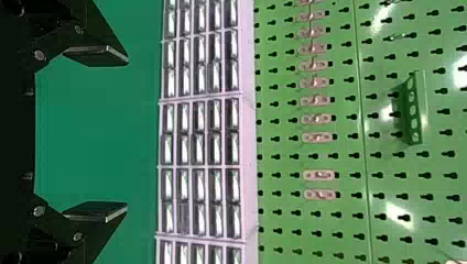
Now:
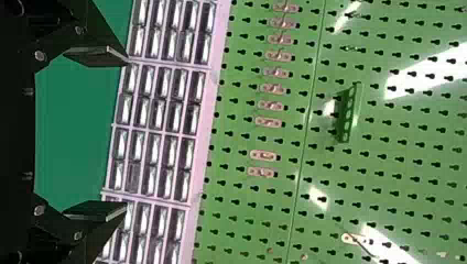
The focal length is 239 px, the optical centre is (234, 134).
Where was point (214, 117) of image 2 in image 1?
[257, 142]
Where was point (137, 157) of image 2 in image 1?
[184, 196]
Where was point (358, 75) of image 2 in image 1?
[414, 63]
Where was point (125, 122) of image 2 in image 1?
[168, 162]
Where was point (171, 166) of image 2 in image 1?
[219, 201]
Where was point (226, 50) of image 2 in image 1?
[257, 72]
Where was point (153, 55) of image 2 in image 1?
[186, 92]
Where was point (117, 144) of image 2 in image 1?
[164, 185]
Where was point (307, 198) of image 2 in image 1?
[384, 218]
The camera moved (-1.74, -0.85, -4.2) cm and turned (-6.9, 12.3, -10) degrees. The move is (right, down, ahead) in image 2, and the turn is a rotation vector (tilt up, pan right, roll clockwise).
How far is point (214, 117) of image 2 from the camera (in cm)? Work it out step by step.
Same point in image 1: (257, 142)
Lens distortion: small
With the camera's turn undone = (257, 142) rotated by (6.9, -12.3, 10) degrees = (206, 113)
Shift in x = 206 − 214 = -8 px, too small to triangulate
Depth by eye ≈ 71.2 cm
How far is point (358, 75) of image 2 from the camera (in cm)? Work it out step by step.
Same point in image 1: (414, 63)
Lens distortion: small
With the camera's turn undone = (414, 63) rotated by (6.9, -12.3, 10) degrees = (359, 68)
Shift in y = 68 − 75 = -7 px, too small to triangulate
Depth by eye ≈ 68.4 cm
